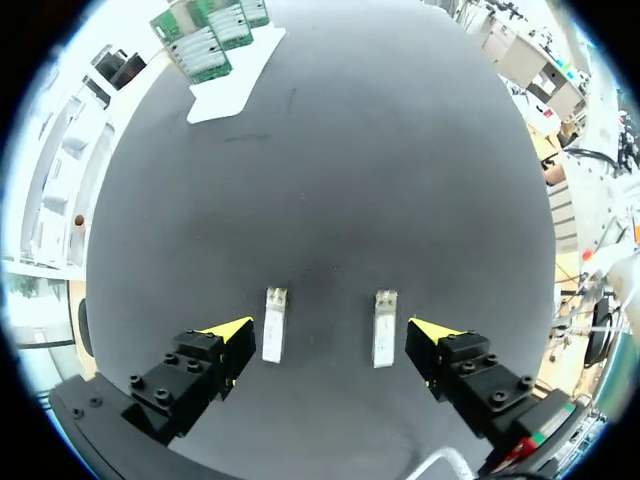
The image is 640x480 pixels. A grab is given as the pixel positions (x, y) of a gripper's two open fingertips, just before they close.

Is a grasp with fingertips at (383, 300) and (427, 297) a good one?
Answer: No

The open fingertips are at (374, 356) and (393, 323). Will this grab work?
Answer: No

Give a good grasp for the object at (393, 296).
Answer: [[359, 331], [405, 328]]

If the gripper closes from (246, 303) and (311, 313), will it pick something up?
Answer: Yes

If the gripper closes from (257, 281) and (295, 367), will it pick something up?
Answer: No

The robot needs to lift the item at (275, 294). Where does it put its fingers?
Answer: [[253, 321], [300, 330]]

